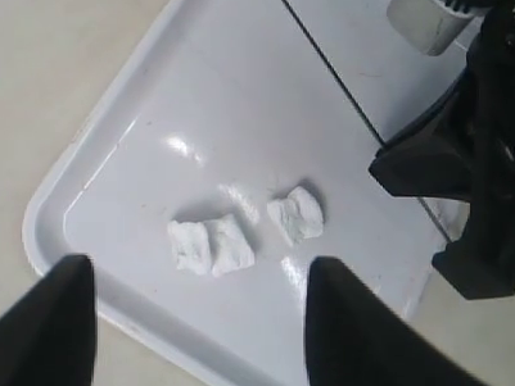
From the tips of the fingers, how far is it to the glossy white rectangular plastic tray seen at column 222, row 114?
around 22.8 cm

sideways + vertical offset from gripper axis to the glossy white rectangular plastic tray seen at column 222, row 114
right 1.2 cm / down 4.0 cm

